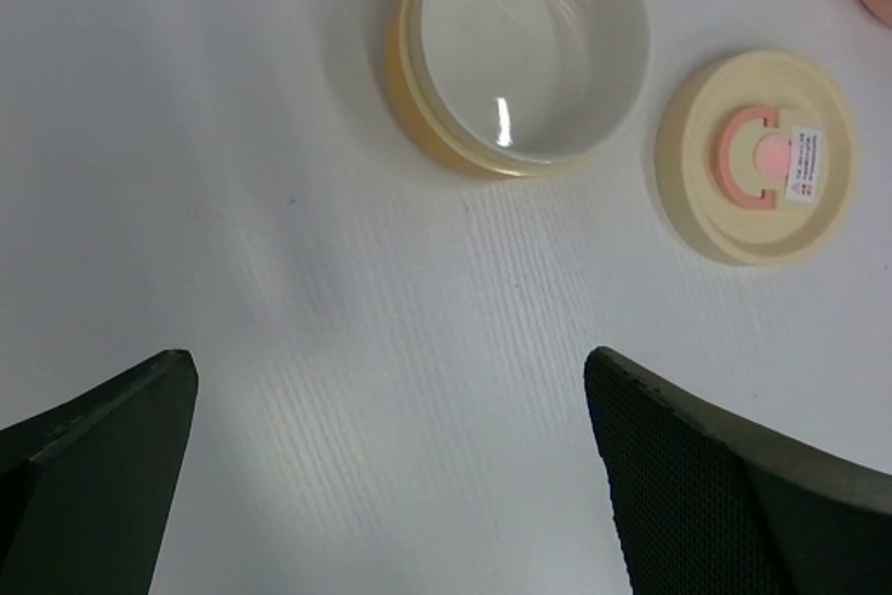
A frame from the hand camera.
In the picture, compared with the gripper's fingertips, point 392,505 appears lower.
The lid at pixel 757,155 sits 299 millimeters from the gripper's fingertips.
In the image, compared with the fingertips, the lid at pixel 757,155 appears higher.
